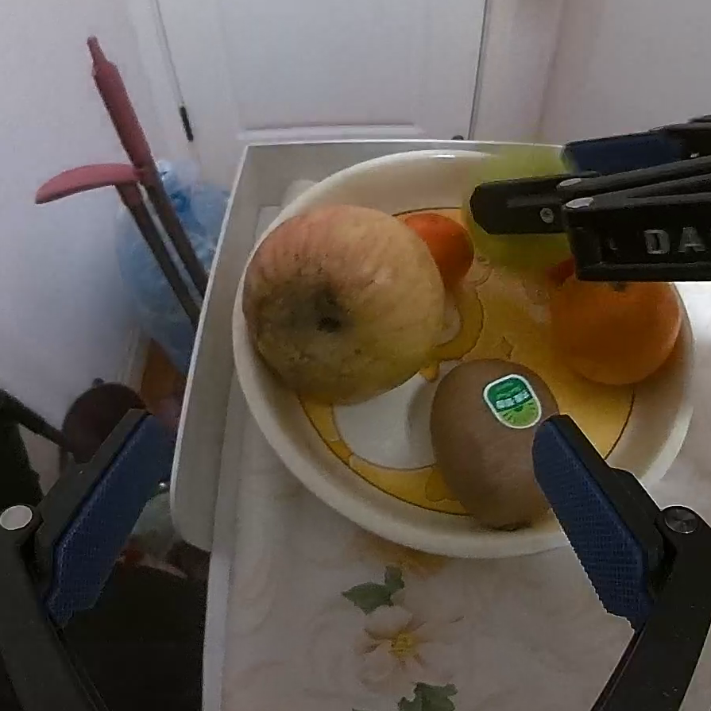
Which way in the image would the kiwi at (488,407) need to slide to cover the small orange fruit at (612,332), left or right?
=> Right
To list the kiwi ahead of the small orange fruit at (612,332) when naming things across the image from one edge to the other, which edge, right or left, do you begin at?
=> Left
